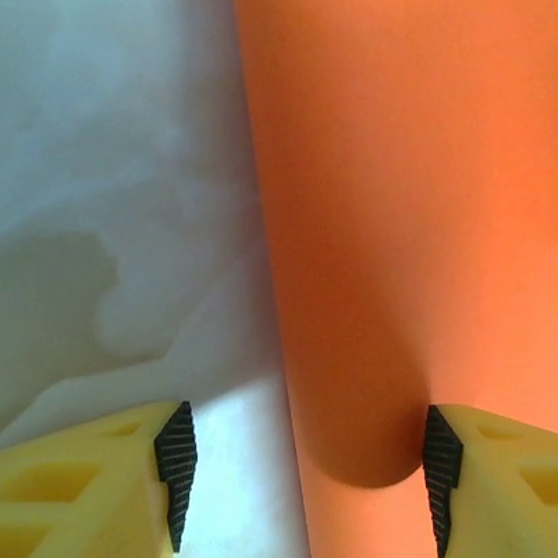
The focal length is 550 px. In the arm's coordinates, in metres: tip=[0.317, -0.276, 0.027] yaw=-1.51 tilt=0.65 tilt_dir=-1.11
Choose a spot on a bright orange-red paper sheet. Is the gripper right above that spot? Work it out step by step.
Bright orange-red paper sheet: pixel (451, 49)
Spot straight below the gripper: (310, 428)
Offset right in the picture ~ 0.018 m
Offset up in the picture ~ 0.062 m
Picture right, in the arm's axes = (cos(yaw), sin(yaw)) = (cos(-1.51), sin(-1.51)) = (0.061, -0.998)
Picture up, in the arm's axes = (-sin(yaw), cos(yaw)) = (0.998, 0.061)
Move = offset right * picture right + offset up * picture up = 0.018 * (0.061, -0.998) + 0.062 * (0.998, 0.061) = (0.063, -0.014) m
Target = tip + move = (0.317, -0.276) + (0.063, -0.014) = (0.380, -0.290) m
Length of the move = sqrt(0.063**2 + (-0.014)**2) = 0.065 m
Lined up (within 0.02 m)? 0.065 >= 0.02, so no
